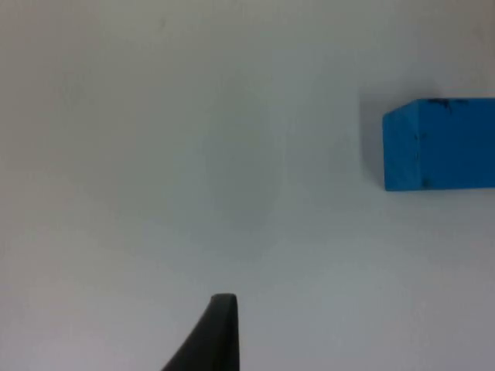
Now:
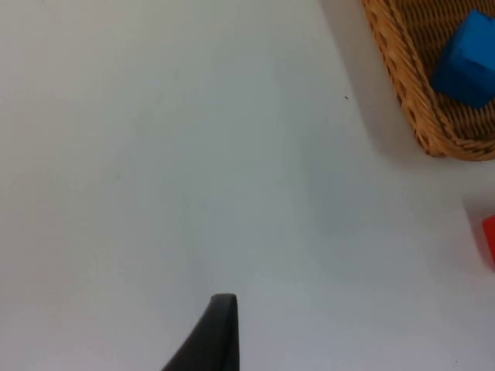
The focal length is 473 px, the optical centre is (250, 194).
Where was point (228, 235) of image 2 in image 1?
[297, 121]
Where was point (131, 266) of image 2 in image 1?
[176, 146]
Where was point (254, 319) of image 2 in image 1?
[318, 225]
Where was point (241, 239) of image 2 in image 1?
[313, 128]
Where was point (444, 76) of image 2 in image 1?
out of view
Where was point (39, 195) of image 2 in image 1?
[64, 41]
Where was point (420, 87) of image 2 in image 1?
out of view
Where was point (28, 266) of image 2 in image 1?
[52, 131]
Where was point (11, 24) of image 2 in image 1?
out of view
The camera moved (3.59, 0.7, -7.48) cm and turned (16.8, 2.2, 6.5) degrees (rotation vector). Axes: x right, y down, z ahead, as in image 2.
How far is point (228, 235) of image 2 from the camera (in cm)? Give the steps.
Same point in image 1: (297, 121)
Lens distortion: small
Without the rotation = (297, 121) rotated by (-16.8, -2.2, -6.5) degrees = (278, 257)
Shift in x = 278 - 228 = 50 px
Pixels from centre = 278 - 250 = 28 px
Depth = (focal length · move right - pixels from centre · move ahead) / shift = (473 · 3.59 - 28 · (-7.48)) / 50 = (1698.07 - (-209.44)) / 50 = 1907.51 / 50 = 38.2 cm
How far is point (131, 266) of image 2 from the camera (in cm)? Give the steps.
Same point in image 1: (176, 146)
Lens distortion: small
Without the rotation = (176, 146) rotated by (-16.8, -2.2, -6.5) degrees = (159, 296)
Shift in y = 296 - 266 = 30 px
Pixels from centre = 296 - 194 = 102 px
Depth = (focal length · move down - pixels from centre · move ahead) / shift = (473 · 0.7 - 102 · (-7.48)) / 30 = (331.1 - (-762.96)) / 30 = 1094.06 / 30 = 36.5 cm
